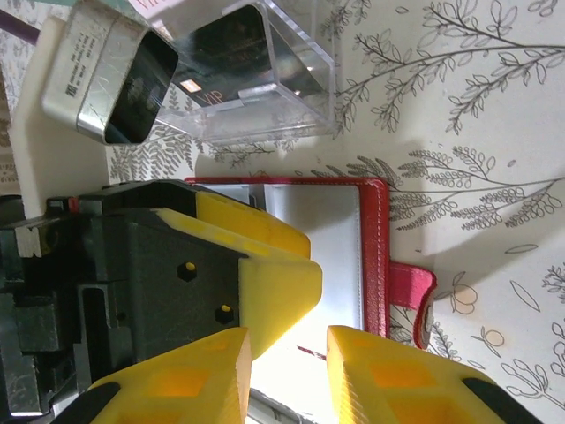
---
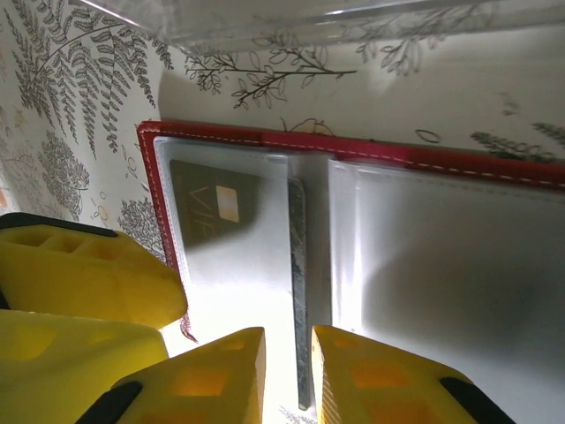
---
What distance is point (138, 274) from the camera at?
4.3 inches
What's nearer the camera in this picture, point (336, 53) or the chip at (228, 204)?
Point (336, 53)
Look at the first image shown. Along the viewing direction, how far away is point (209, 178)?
9.6 inches
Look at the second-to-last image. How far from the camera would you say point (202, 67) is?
6.8 inches
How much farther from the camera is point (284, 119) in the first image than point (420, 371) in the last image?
5.0 inches
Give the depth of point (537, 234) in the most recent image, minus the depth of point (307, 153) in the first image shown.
-4.8 inches
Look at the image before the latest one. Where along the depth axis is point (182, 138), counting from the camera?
10.3 inches
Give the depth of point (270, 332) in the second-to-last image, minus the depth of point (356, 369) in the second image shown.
1.6 inches
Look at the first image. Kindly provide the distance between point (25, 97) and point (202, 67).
3.2 inches
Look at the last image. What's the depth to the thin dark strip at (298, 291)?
4.2 inches
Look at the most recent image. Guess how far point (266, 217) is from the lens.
4.0 inches
